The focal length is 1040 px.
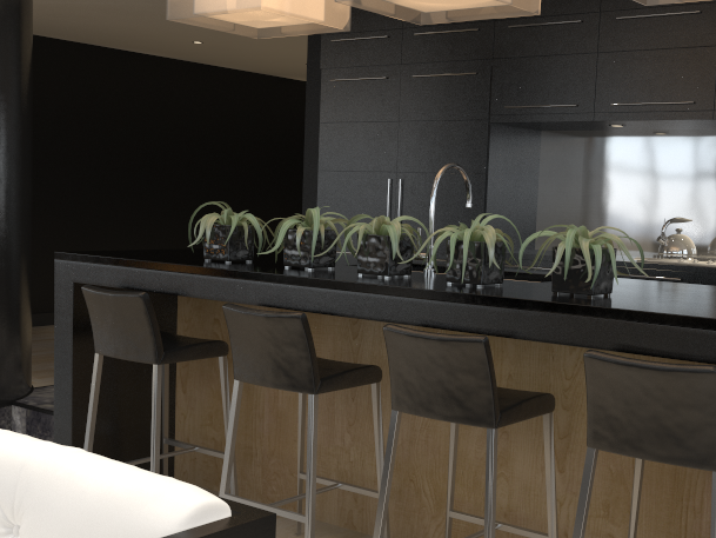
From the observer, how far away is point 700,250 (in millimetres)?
6520

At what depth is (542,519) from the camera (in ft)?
12.0

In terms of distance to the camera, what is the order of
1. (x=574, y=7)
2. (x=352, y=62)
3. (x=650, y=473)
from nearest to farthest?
(x=650, y=473) < (x=574, y=7) < (x=352, y=62)

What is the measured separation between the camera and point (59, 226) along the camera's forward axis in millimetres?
10109

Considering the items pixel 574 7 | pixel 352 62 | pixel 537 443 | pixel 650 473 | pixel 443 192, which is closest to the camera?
pixel 650 473

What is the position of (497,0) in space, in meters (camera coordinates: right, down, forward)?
(0.49, -0.93, 3.66)

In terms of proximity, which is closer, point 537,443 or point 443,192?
point 537,443

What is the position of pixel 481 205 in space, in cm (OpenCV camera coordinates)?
(80, -41, 670)

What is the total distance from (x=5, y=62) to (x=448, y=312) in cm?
310

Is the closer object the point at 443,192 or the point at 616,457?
the point at 616,457

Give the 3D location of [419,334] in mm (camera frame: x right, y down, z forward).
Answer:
(183, 197, 3090)

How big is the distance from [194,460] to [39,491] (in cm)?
274

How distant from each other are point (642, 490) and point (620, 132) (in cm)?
387

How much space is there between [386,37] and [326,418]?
11.8 feet

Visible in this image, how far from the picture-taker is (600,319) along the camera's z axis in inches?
113

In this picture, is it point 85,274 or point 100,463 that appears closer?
point 100,463

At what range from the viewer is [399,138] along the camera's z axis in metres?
7.08

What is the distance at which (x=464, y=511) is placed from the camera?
12.6 ft

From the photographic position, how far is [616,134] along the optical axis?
685 cm

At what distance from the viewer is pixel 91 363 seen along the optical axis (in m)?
4.42

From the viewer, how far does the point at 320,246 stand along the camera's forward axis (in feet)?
12.8

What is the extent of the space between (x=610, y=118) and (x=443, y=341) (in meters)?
3.51

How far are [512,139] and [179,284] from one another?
139 inches
